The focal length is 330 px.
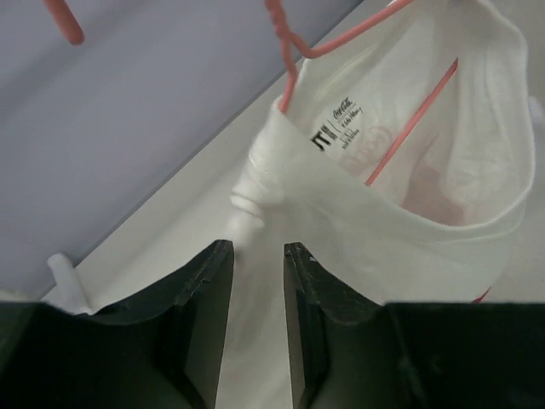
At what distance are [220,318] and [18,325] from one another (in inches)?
3.48

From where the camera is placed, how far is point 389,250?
7.80 inches

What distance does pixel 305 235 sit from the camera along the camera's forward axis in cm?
17.3

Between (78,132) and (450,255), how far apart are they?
23.41 inches

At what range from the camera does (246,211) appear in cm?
15.5

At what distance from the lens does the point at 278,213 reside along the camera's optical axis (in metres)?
0.162

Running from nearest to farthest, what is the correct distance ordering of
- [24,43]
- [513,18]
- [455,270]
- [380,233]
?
1. [380,233]
2. [455,270]
3. [24,43]
4. [513,18]

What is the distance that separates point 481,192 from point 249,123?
0.528 metres

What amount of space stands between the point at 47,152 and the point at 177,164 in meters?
0.243

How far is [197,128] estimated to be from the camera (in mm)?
710

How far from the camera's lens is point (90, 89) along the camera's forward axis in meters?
0.549

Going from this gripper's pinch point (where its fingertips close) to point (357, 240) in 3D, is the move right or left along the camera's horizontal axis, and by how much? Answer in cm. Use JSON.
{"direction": "right", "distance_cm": 5.6}

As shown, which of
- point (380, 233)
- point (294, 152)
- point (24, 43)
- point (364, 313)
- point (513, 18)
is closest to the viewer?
point (364, 313)

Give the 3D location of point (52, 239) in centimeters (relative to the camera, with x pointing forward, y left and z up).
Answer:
(63.2, 41.6, -5.6)

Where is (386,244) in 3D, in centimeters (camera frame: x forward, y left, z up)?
(19.6, -6.9, -2.0)

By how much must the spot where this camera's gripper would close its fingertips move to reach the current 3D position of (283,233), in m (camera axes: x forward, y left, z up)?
(0.016, -0.013, 0.005)

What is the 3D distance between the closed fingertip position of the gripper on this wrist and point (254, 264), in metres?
0.013

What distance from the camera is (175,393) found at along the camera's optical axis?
7.1 cm

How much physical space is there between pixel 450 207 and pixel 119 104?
56.4 centimetres

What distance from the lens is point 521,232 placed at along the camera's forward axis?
0.390 m

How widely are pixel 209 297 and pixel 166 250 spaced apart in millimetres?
518

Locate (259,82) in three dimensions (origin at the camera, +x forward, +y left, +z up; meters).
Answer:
(0.749, 0.022, 0.288)

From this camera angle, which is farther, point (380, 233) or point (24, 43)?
point (24, 43)

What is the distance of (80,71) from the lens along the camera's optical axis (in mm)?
527

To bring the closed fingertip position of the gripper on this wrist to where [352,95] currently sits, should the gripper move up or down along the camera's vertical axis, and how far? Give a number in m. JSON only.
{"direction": "up", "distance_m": 0.086}

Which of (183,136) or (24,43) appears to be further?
(183,136)
